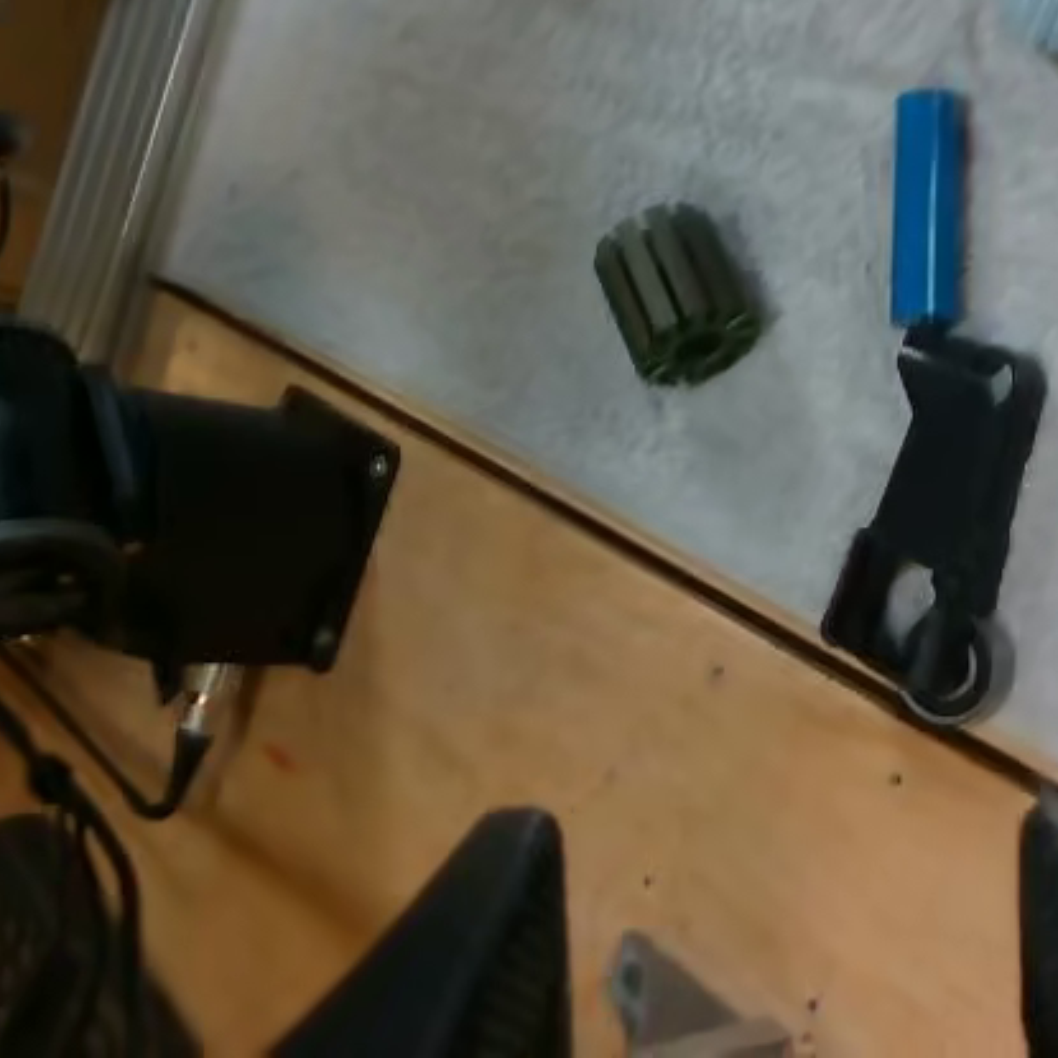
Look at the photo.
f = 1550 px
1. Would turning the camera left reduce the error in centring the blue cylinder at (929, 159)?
No.
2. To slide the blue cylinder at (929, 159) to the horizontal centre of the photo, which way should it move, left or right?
Left.
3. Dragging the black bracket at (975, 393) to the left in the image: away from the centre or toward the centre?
Toward the centre.
